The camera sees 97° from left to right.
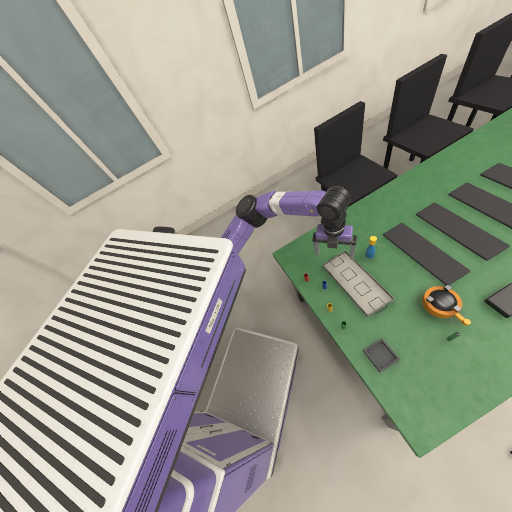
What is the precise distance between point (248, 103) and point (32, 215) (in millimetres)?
2188

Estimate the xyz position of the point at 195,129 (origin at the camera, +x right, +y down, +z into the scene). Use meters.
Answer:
(-0.560, -1.170, 2.090)

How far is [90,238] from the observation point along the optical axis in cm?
234.9

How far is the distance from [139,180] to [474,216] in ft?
8.261

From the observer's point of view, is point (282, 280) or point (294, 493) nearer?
point (294, 493)

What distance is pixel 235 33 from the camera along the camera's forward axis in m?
1.739

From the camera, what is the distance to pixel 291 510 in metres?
1.297

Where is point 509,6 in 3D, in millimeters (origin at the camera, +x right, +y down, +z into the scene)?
(3004, -2956, 2677)

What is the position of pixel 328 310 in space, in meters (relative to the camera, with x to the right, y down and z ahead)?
(0.354, 0.266, 1.104)

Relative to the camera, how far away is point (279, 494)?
52.99 inches

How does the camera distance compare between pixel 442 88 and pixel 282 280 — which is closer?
pixel 282 280

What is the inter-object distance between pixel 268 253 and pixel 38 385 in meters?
1.929

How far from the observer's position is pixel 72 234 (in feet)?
7.356

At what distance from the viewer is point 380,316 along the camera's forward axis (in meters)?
1.033

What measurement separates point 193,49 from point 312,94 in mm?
1244

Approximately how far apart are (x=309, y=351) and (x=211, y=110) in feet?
7.285

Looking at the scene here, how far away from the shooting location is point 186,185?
2418mm

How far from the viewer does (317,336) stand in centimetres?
175.9

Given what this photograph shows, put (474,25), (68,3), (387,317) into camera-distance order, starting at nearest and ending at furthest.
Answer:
(387,317) → (68,3) → (474,25)

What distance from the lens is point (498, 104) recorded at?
6.244 feet

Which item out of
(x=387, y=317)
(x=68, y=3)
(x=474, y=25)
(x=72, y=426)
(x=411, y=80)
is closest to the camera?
(x=72, y=426)

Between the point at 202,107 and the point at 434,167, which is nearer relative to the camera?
the point at 434,167

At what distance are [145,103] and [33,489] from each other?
7.240 ft
